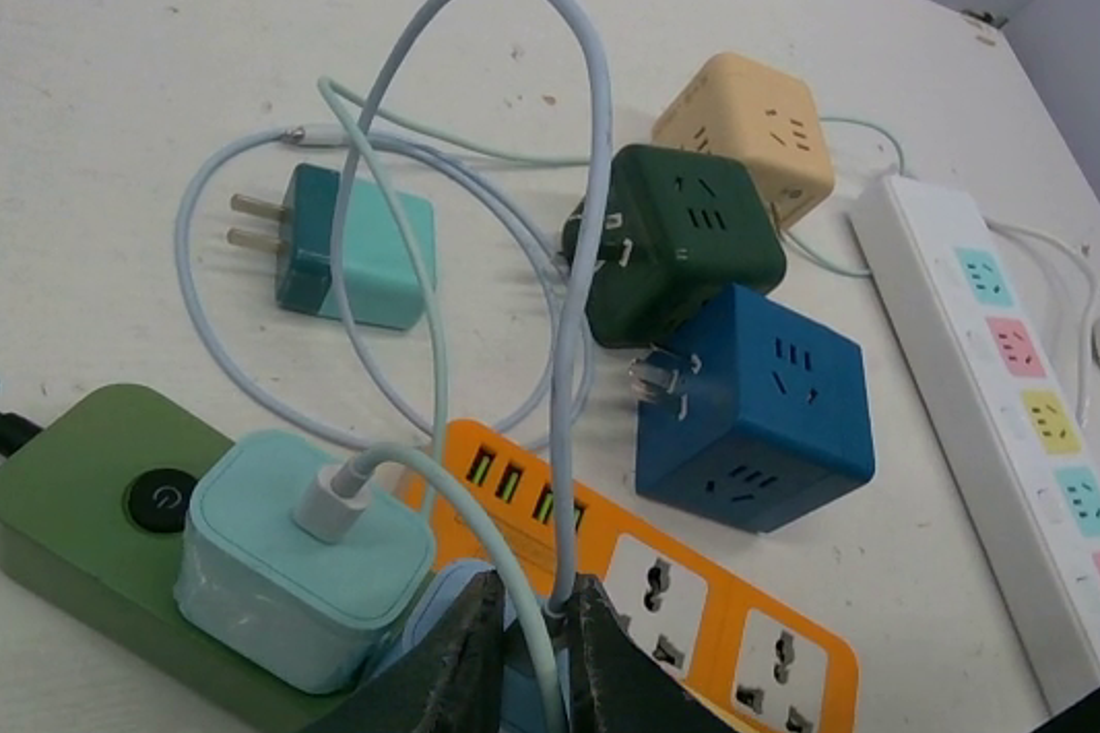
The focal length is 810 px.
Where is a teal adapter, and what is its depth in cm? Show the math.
Pixel: (304, 554)
Edges: (193, 497), (397, 623)
Size in pixels = sqrt((397 - 193)**2 + (623 - 497)**2) = 240 px
Physical size ~ 4.3 cm
Distance = focal length * physical size / size in pixels = 810 * 4.3 / 240 = 14.5 cm
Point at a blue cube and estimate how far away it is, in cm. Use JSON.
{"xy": [756, 397], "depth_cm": 25.2}
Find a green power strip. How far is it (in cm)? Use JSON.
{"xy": [77, 508], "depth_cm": 17.3}
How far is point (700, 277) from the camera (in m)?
0.27
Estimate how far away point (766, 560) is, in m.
0.31
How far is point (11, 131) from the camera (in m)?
0.23
